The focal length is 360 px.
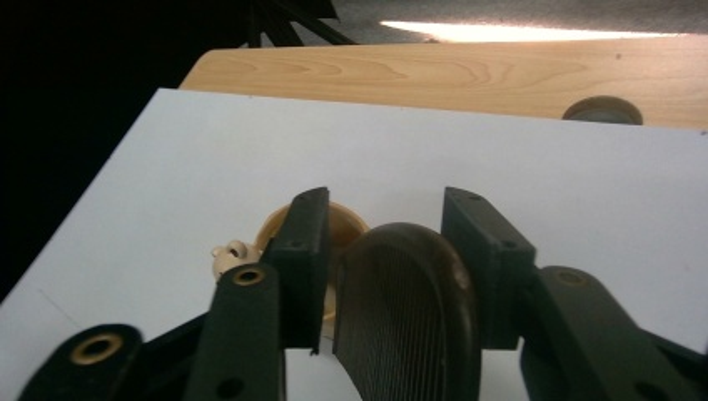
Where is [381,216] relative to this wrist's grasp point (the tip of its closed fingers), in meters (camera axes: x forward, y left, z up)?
(0.166, -0.013, -0.006)

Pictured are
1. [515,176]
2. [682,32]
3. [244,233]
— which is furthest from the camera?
[682,32]

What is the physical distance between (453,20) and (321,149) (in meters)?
1.233

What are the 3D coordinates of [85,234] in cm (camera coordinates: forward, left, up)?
(43.3, 32.2, -4.2)

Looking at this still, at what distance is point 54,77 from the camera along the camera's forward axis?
0.896 m

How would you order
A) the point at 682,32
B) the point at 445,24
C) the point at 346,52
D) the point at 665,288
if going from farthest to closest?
1. the point at 445,24
2. the point at 682,32
3. the point at 346,52
4. the point at 665,288

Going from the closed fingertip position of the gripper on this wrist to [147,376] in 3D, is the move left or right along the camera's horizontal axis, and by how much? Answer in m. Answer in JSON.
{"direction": "left", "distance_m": 0.043}

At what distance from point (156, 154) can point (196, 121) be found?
0.065 m

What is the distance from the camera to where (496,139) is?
26.9cm

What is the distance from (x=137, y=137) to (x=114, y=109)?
0.683 metres

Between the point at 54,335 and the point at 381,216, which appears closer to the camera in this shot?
the point at 381,216

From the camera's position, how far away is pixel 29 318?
1.315 ft

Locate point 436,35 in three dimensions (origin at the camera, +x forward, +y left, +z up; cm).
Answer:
(133.4, -30.7, 60.5)

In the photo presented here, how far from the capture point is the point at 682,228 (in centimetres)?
19.7

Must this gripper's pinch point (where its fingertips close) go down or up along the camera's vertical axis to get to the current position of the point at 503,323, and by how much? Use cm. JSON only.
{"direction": "down", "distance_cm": 2.0}

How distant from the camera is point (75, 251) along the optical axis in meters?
0.426

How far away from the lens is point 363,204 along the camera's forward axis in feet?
0.955

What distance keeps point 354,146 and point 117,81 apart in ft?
3.324

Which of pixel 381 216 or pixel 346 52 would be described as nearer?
pixel 381 216

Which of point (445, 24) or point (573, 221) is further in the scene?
point (445, 24)

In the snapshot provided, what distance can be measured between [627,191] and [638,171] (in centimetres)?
1.6

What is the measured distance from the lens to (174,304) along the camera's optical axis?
323 millimetres

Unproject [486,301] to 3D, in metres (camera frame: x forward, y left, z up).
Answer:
(0.076, -0.028, -0.021)

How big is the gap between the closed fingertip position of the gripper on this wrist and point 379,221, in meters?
0.166

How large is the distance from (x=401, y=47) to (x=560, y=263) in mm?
278

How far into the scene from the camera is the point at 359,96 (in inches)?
15.09

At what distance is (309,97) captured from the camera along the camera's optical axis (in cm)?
41.8
